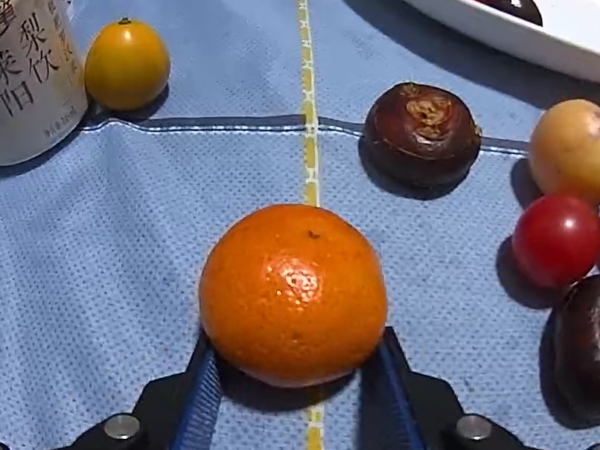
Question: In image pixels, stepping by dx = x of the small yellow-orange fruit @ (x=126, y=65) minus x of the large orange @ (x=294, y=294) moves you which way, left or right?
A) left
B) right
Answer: A)

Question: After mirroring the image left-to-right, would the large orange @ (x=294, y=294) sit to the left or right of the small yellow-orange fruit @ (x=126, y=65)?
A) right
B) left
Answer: B)

